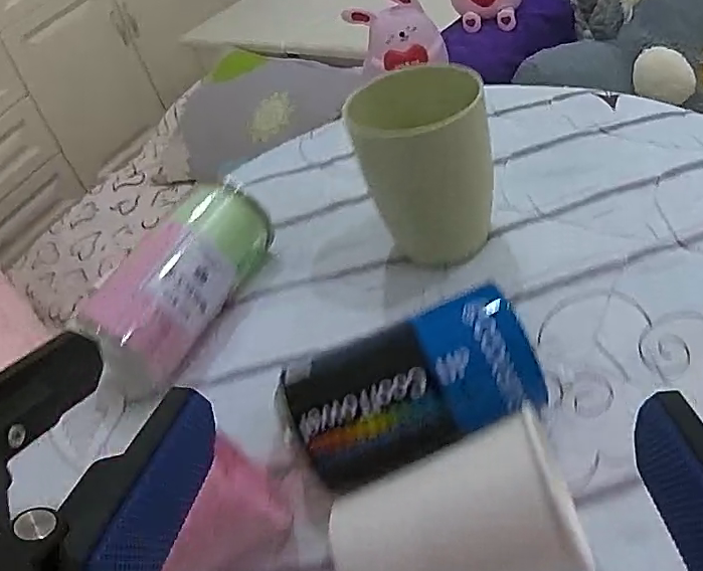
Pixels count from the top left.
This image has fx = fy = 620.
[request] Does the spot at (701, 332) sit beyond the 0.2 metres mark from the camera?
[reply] Yes.
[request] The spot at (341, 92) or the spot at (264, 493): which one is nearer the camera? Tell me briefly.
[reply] It's the spot at (264, 493).
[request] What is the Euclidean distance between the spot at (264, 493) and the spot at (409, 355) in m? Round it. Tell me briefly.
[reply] Roughly 0.09 metres in a straight line.
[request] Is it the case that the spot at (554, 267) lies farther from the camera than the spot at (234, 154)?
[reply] No.
